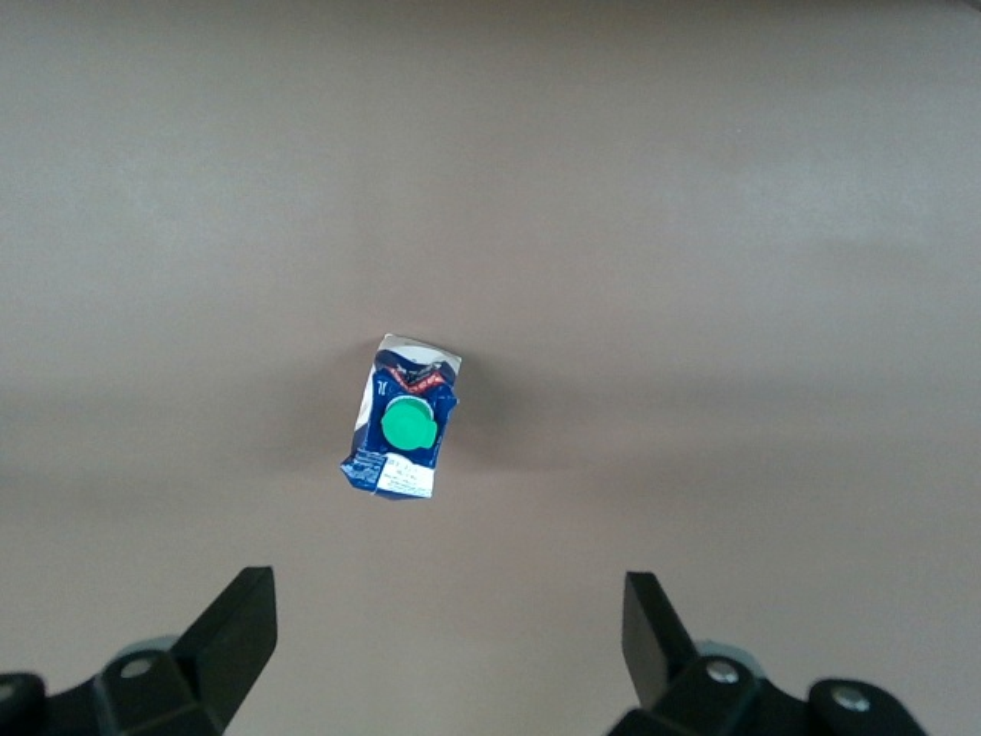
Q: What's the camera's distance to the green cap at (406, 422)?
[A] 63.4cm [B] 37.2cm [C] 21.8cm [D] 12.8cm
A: B
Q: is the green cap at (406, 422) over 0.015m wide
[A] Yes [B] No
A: A
